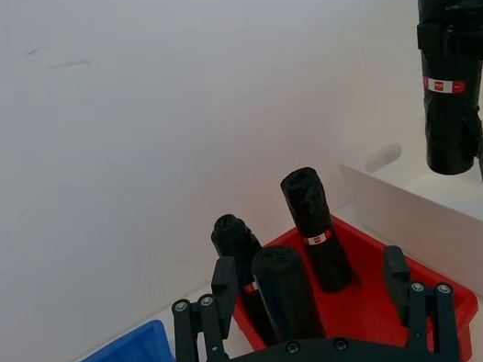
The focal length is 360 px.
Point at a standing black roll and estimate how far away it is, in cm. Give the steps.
Location: (286, 291)
Edge pixels: (262, 302), (310, 286)
Size in pixels = √((310 - 262)² + (302 - 286)²) = 51 px
True size ≈ 4.0 cm
Depth = focal length · true size / size in pixels = 360 · 4.0 / 51 = 28.2 cm
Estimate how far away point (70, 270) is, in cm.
44.5
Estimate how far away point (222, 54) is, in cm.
48.9
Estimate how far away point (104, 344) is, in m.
0.48
